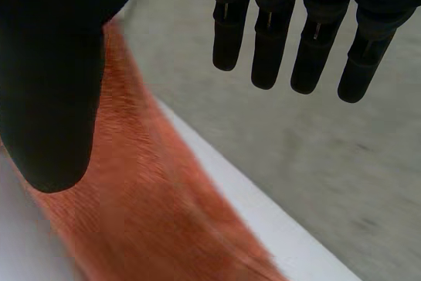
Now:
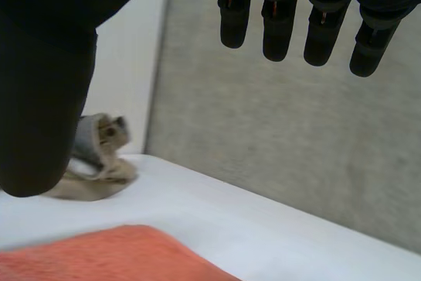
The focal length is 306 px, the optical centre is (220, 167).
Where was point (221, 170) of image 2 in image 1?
[170, 96]
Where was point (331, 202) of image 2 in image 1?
[258, 161]
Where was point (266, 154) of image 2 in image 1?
[217, 93]
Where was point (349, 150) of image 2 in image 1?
[294, 114]
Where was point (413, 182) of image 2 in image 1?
[340, 166]
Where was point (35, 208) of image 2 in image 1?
out of view
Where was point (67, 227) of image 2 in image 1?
out of view
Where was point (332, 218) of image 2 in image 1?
[252, 178]
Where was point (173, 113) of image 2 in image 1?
[146, 21]
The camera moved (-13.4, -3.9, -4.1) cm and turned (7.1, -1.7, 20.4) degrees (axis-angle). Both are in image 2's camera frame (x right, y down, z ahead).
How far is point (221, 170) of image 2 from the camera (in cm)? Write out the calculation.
In image 1: (170, 96)
Lens distortion: small
Without the rotation = (170, 96) rotated by (-7.1, 1.7, -20.4) degrees = (165, 154)
Shift in x = 165 - 221 = -56 px
Pixels from centre = 165 - 220 = -55 px
Depth = (focal length × move right - pixels from centre × move ahead) / shift = (306 × (-13.4) - (-55) × (-4.1)) / (-56) = (-4100.4 - 225.5) / (-56) = -4325.9 / (-56) = 77.2 cm
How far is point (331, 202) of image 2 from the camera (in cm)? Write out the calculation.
In image 1: (258, 161)
Lens distortion: small
Without the rotation = (258, 161) rotated by (-7.1, 1.7, -20.4) degrees = (269, 184)
Shift in x = 269 - 331 = -62 px
Pixels from centre = 269 - 220 = 49 px
Depth = (focal length × move right - pixels from centre × move ahead) / shift = (306 × (-13.4) - 49 × (-4.1)) / (-62) = (-4100.4 - (-200.9)) / (-62) = -3899.5 / (-62) = 62.9 cm
